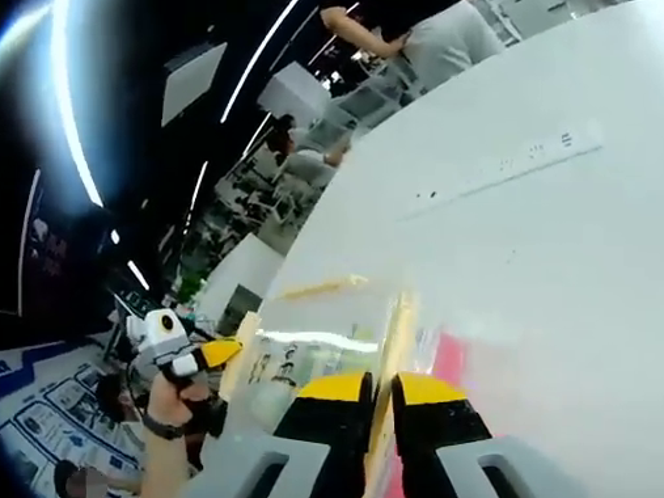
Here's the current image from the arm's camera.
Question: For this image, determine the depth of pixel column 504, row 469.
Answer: Pixel column 504, row 469 sits 40 millimetres from the camera.

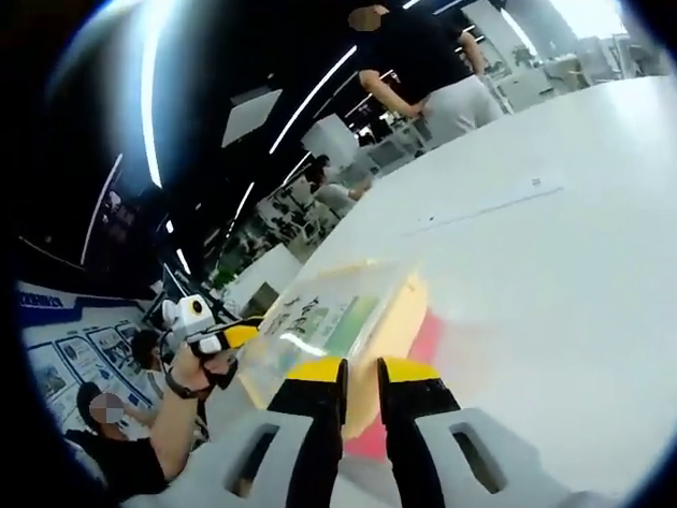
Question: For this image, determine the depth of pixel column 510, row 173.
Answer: Pixel column 510, row 173 sits 298 millimetres from the camera.

